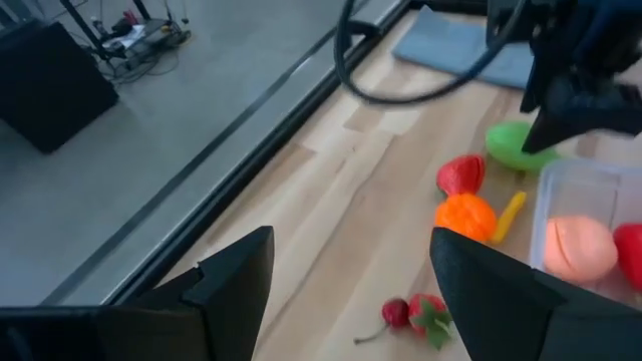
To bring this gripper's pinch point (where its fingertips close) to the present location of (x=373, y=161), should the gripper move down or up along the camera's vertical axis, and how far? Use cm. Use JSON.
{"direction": "up", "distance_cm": 4.6}

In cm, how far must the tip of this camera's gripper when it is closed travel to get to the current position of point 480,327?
4.5

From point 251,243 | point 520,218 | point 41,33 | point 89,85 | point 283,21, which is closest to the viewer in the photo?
point 251,243

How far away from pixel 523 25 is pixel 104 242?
1790 millimetres

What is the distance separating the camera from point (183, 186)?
1648 millimetres

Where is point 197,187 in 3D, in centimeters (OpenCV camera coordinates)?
(-63.3, 1.6, 162.2)

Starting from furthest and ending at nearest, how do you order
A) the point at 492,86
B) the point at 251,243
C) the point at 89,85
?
the point at 89,85 → the point at 492,86 → the point at 251,243

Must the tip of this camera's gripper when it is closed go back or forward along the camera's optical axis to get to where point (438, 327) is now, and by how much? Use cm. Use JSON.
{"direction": "forward", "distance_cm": 14.0}

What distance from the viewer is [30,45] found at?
1.78m

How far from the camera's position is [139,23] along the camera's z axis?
105.99 inches

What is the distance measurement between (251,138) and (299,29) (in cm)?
115.7

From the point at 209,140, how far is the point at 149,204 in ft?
1.51

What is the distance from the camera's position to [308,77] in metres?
2.03

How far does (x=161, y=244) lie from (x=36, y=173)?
2.23m

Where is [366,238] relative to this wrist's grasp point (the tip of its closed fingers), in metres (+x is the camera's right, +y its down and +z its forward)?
(0.034, 0.037, 0.226)

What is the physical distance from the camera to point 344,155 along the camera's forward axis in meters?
0.41

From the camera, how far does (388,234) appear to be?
334mm

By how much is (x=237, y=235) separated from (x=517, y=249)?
28.5 centimetres

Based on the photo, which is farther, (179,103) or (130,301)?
(179,103)

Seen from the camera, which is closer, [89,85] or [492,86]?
[492,86]

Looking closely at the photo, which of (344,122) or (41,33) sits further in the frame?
(41,33)

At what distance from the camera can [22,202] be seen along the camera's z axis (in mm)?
1818

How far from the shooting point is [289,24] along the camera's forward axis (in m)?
2.53

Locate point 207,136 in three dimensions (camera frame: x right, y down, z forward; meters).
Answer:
(-0.668, -0.269, 1.859)

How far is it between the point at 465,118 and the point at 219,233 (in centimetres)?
33.7

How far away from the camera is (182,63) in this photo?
8.044 feet

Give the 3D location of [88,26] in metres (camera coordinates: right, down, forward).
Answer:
(-1.860, -1.245, 2.542)
